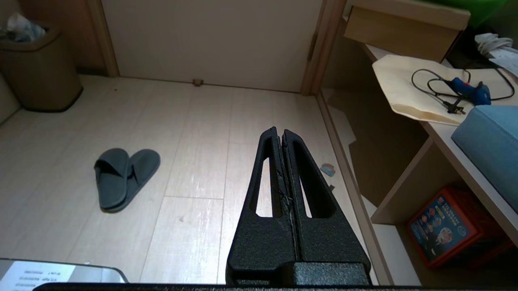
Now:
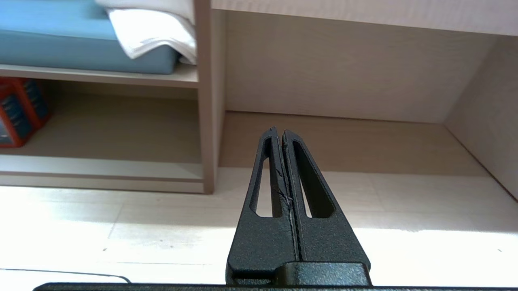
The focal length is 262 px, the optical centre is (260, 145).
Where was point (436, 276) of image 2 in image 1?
out of view
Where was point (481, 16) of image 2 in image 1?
out of view
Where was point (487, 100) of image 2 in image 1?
out of view
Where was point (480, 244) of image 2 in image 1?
out of view
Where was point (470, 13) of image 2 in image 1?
out of view
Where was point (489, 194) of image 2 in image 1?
out of view
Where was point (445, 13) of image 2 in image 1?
out of view
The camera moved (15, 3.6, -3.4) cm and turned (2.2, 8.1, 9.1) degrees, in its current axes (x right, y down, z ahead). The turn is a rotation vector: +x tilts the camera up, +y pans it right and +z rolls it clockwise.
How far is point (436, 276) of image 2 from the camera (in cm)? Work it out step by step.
Match in image 1: out of view, so can't triangulate
Depth ~ 74.7 cm
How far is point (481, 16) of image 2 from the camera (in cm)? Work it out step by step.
Match in image 1: out of view, so can't triangulate
Depth ~ 55.5 cm
